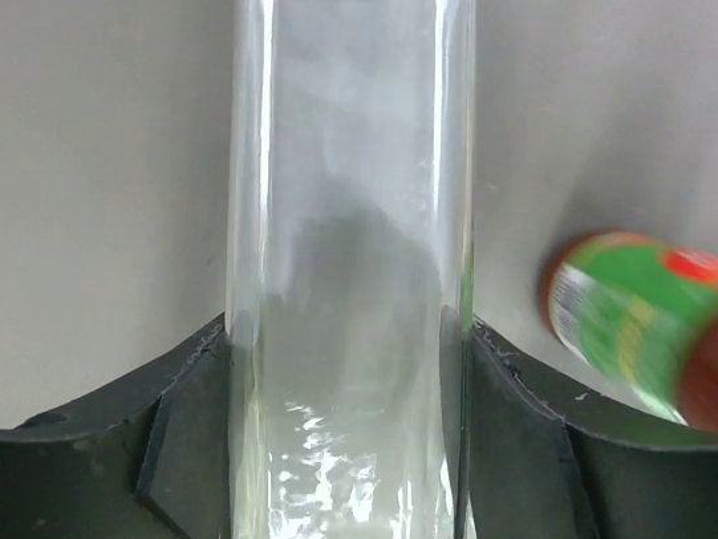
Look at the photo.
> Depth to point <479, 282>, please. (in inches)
It's roughly 8.5 inches from the lens.
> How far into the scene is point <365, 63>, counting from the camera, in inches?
It's 5.5 inches away.
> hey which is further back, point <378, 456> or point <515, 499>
Point <378, 456> lies farther out.
